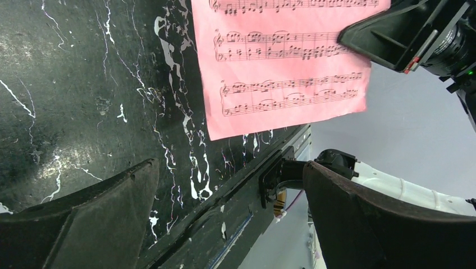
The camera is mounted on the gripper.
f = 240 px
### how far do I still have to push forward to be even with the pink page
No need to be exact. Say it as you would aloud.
Thirteen centimetres

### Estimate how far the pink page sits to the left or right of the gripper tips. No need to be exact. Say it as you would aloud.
Right six centimetres

